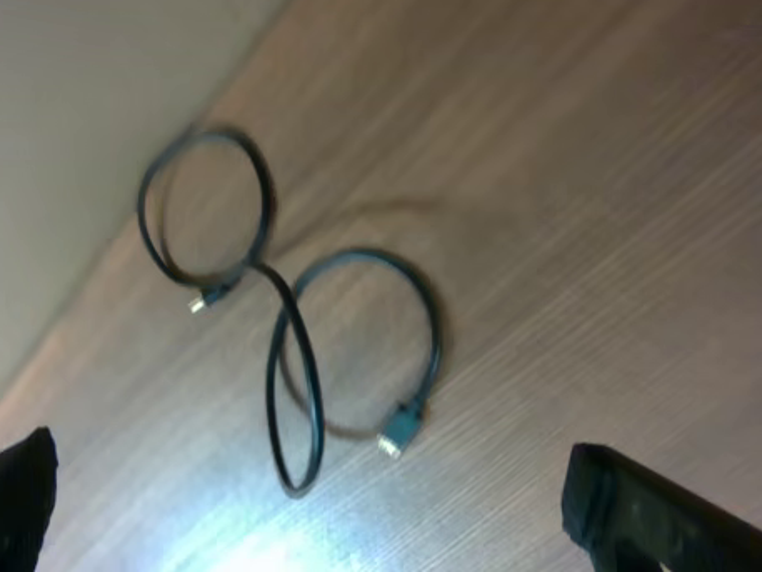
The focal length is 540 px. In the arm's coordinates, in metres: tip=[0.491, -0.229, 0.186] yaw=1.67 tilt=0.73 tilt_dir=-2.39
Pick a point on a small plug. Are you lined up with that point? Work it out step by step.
Small plug: at (407, 419)
Spot straight below the gripper: (506, 388)
Offset right in the picture ≈ -0.050 m
Offset up in the picture ≈ -0.017 m
Picture right, in the arm's axes = (cos(yaw), sin(yaw)) = (cos(1.67), sin(1.67)) = (-0.099, 0.995)
Picture up, in the arm's axes = (-sin(yaw), cos(yaw)) = (-0.995, -0.099)
Move = offset right × picture right + offset up × picture up = -0.050 × (-0.099, 0.995) + (-0.017) × (-0.995, -0.099) = (0.022, -0.048) m
Goal = tip + move = (0.491, -0.229) + (0.022, -0.048) = (0.513, -0.277) m
Length of the move = √(0.022² + (-0.048)²) = 0.053 m
Lined up (within 0.02 m)? 0.053 ≥ 0.02, so no
